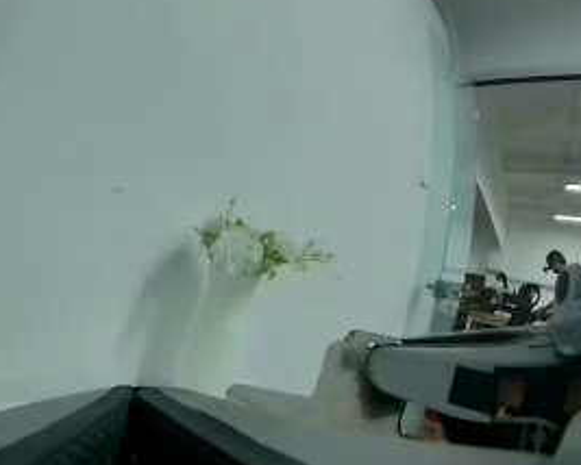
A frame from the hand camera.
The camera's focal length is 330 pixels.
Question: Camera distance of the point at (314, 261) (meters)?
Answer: 0.461 m, roughly.

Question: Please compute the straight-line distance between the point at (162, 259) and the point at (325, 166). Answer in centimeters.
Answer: About 49.1 cm.

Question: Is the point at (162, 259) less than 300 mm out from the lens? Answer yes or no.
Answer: no

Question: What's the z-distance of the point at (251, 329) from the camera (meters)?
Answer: 0.663 m, roughly.

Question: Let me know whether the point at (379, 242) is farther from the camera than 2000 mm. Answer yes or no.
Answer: no

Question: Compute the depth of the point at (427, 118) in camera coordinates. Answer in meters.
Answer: Looks like 1.548 m.

